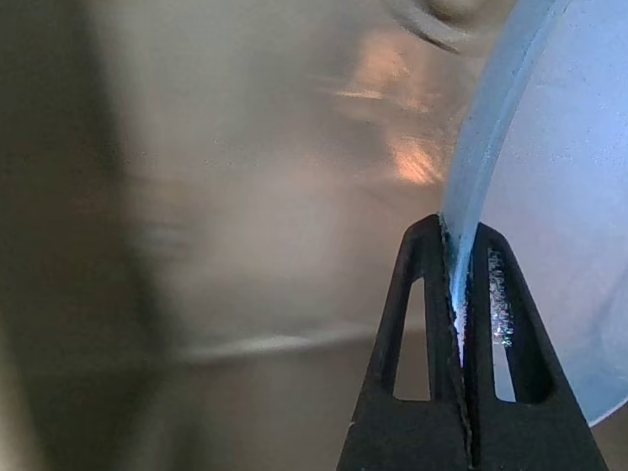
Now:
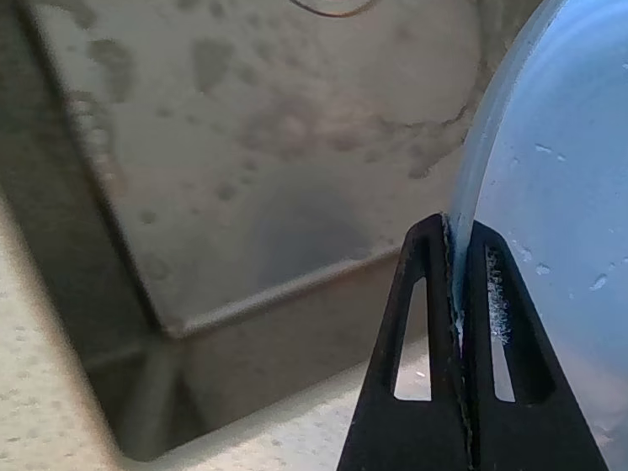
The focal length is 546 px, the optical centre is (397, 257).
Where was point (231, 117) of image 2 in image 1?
[327, 151]
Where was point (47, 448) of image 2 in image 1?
out of view
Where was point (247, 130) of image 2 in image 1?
[340, 168]
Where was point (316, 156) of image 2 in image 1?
[407, 209]
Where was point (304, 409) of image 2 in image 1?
out of view
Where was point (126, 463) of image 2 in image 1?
out of view
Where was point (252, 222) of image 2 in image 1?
[320, 265]
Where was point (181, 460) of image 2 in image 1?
out of view
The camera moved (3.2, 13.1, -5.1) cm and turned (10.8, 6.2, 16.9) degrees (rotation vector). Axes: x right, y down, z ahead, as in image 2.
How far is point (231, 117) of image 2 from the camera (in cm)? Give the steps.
Same point in image 1: (327, 151)
Lens distortion: small
With the camera's turn undone = (327, 151) rotated by (-10.8, -6.2, -16.9) degrees = (255, 286)
Disparity in y = 286 − 117 = 169 px
Pixels from centre = 286 − 257 = 29 px
Depth = (focal length × move down − pixels from centre × move ahead) ÷ disparity = (546 × 13.1 − 29 × (-5.1)) ÷ 169 = (7152.6 − (-147.9)) ÷ 169 = 7300.5 ÷ 169 = 43.2 cm
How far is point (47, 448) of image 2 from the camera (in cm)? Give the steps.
Same point in image 1: out of view, so can't triangulate
Depth by eye ≈ 22.2 cm
